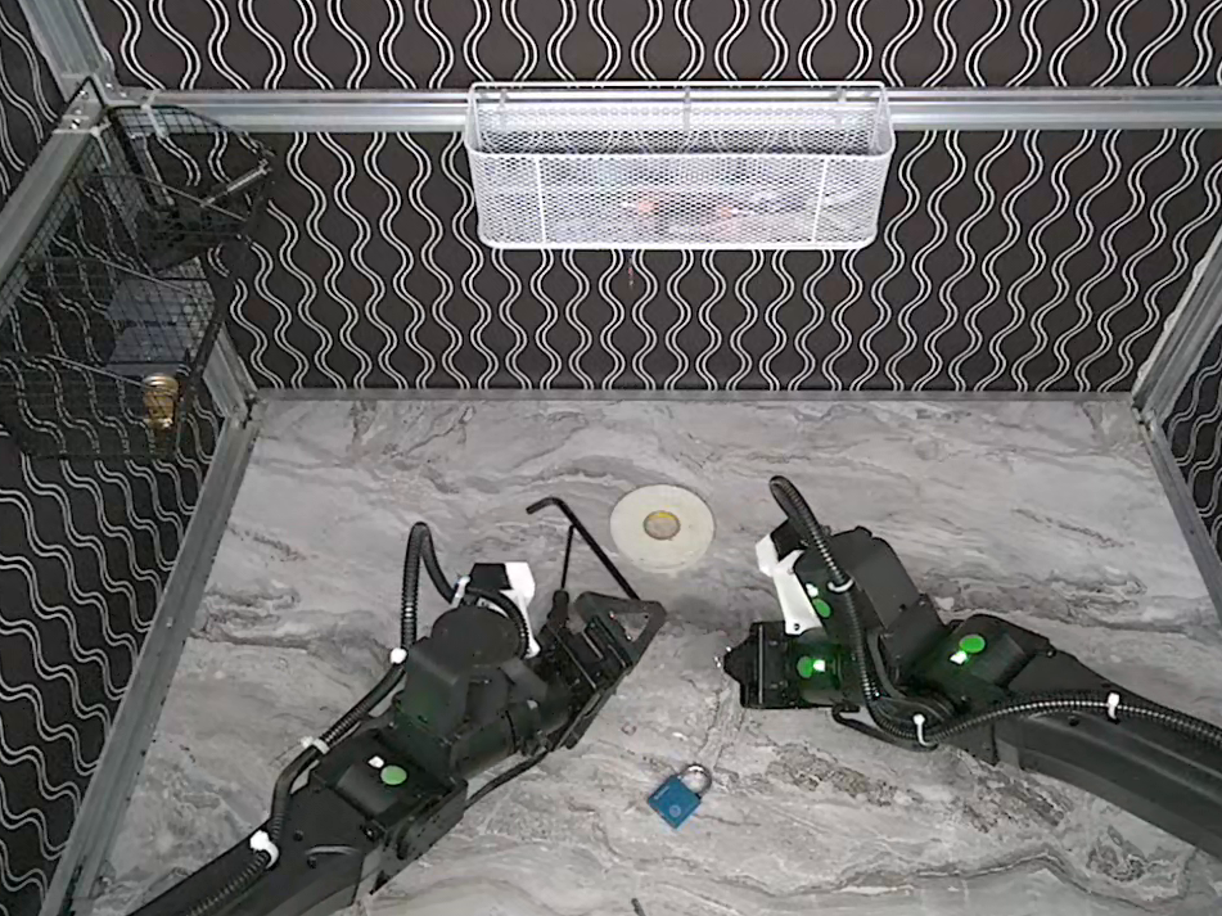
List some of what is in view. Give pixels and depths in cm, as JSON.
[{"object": "black wire basket", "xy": [99, 337], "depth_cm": 95.2}, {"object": "black hex key", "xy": [553, 501], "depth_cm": 111.6}, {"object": "white tape roll", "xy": [663, 529], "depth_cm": 109.1}, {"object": "white wire basket", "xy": [726, 170], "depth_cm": 61.7}, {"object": "large blue padlock", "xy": [680, 795], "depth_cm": 88.3}]
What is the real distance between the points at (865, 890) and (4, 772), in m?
0.750
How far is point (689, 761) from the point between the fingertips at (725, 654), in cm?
15.5
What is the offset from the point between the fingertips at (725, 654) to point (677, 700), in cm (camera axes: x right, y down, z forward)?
-3.6, 6.9, 13.9
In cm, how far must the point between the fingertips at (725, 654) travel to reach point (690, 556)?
24.5
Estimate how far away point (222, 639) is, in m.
1.006
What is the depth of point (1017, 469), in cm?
116.1
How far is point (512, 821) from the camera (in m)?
0.888
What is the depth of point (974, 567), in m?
1.062
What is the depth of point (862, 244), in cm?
92.9
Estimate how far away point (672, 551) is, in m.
1.068
